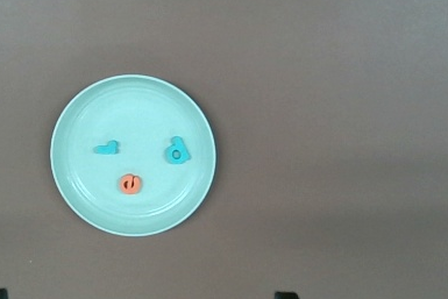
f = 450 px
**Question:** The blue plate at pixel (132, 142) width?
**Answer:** about 19.8 centimetres

